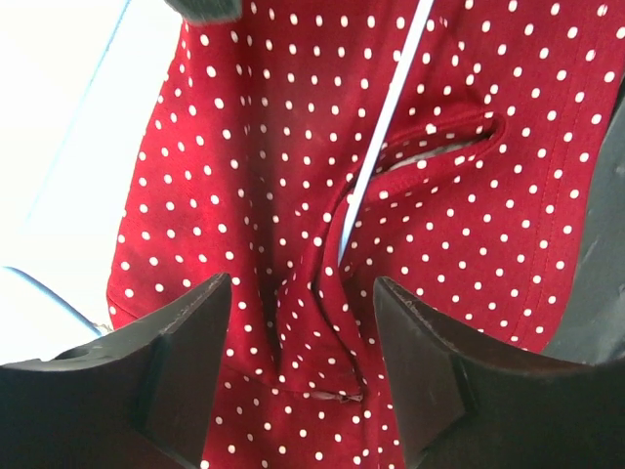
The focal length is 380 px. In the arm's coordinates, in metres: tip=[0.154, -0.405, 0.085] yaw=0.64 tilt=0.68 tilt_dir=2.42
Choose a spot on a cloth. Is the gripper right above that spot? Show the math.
Cloth: at (264, 119)
Spot straight below the gripper: (313, 262)
Error right in the picture ≈ -0.025 m
Error up in the picture ≈ 0.065 m
Picture right, in the arm's axes = (cos(yaw), sin(yaw)) = (cos(0.64), sin(0.64)) = (0.802, 0.597)
Picture up, in the arm's axes = (-sin(yaw), cos(yaw)) = (-0.597, 0.802)
Move = error right · picture right + error up · picture up = -0.025 · (0.802, 0.597) + 0.065 · (-0.597, 0.802) = (-0.059, 0.037) m
Target = tip + move = (0.154, -0.405) + (-0.059, 0.037) = (0.095, -0.368) m
Length of the move = √((-0.059)² + 0.037²) = 0.070 m
Lined up (within 0.02 m)? 0.070 ≥ 0.02, so no
